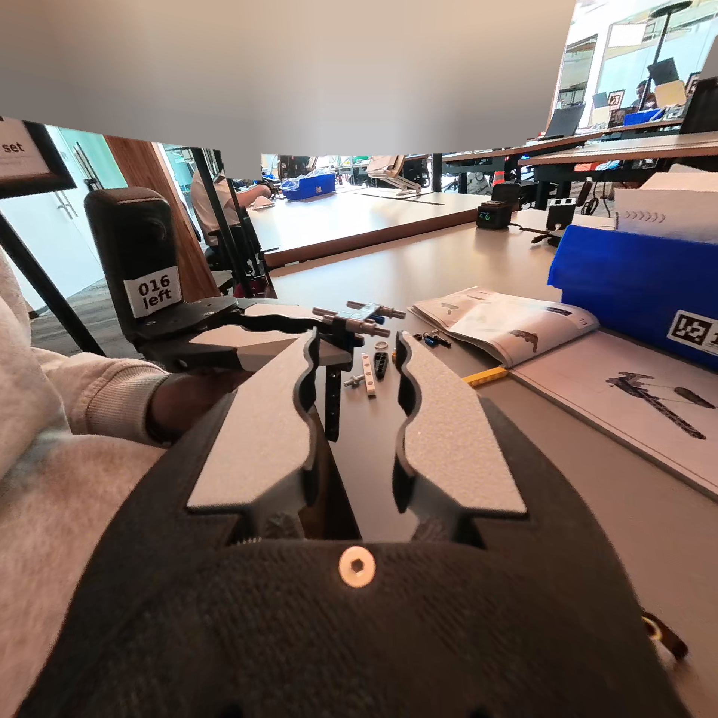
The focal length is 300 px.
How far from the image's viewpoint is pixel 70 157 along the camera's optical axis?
13.176 ft

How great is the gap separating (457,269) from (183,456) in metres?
0.557

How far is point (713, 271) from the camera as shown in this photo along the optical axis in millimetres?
234

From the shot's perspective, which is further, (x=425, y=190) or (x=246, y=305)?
(x=425, y=190)

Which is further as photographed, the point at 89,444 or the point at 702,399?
the point at 702,399

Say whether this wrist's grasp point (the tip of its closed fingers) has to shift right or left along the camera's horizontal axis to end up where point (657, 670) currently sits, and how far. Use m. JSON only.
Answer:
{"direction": "right", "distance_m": 0.043}

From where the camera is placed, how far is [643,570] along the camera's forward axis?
154 millimetres

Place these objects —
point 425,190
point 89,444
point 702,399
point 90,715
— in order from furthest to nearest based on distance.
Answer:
point 425,190
point 702,399
point 89,444
point 90,715

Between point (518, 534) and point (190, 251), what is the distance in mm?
1964

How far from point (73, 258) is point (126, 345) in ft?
8.623

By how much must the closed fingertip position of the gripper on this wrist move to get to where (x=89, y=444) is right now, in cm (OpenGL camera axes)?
(-16.4, -6.6, -3.0)

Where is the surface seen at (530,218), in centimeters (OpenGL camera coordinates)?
(44.2, 36.3, -77.6)

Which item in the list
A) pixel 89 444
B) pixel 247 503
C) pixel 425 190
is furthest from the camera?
pixel 425 190

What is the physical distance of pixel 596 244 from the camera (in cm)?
30.6

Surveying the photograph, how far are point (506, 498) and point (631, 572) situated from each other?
162 millimetres

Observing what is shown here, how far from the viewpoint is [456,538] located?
67 mm

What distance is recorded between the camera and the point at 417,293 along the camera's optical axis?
0.484 m

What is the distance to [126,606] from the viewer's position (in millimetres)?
48

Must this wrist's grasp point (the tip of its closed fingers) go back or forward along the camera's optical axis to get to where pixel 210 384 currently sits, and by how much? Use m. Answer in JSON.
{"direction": "forward", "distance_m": 0.063}

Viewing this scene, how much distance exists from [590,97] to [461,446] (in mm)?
7436

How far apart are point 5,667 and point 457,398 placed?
17.1 cm

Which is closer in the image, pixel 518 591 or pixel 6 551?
pixel 518 591

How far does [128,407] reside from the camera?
9.18 inches

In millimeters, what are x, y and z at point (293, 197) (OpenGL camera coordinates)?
(-401, 994, -1852)

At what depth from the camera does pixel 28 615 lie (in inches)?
4.31

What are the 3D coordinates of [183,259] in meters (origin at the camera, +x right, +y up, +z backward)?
(-0.966, 0.549, -1.661)

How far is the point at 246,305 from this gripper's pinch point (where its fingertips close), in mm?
122
